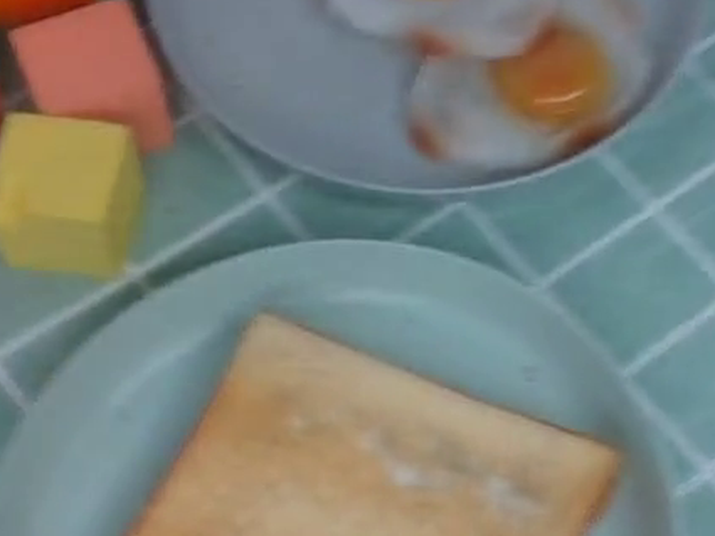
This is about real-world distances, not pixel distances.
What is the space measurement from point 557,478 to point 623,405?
0.04m

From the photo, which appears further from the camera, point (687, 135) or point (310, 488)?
point (687, 135)

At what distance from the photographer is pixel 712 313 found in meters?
0.47

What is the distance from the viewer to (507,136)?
49.1cm

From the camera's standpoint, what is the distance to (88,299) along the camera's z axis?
470mm

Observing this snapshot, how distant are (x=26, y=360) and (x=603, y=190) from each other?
188 mm

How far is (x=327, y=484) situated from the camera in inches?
16.27

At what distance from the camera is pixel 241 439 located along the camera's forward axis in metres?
0.42

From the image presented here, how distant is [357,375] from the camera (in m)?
0.43

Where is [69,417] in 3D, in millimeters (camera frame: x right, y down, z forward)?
(-80, 42, 437)

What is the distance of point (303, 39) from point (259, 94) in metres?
0.03

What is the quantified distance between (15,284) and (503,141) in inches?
6.22

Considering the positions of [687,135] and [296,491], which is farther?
[687,135]

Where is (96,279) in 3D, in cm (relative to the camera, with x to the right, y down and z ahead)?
(-7.9, 0.4, 47.4)

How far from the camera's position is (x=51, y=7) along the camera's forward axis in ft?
1.59

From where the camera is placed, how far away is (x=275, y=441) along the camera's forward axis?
0.42 meters

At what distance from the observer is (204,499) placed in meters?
0.41

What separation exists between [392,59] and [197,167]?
7.5 cm

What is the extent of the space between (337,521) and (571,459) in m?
0.07

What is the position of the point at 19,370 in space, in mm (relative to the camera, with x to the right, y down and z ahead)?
(-99, 30, 459)
